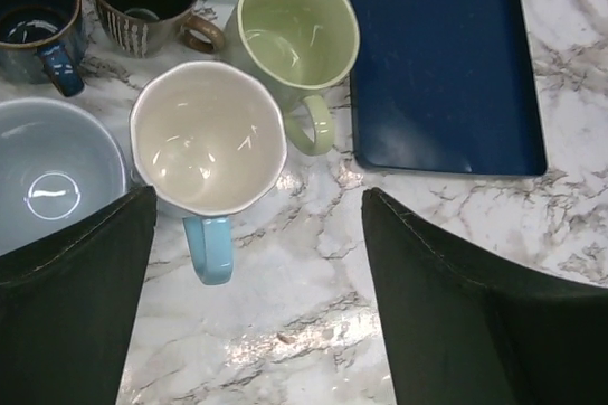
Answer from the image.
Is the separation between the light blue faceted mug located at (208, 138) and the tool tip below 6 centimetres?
no

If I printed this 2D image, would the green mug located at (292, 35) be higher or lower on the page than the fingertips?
higher

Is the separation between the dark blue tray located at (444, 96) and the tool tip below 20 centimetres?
no

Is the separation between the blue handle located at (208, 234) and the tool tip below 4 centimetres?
no

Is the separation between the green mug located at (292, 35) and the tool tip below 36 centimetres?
yes

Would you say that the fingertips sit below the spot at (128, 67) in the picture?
yes

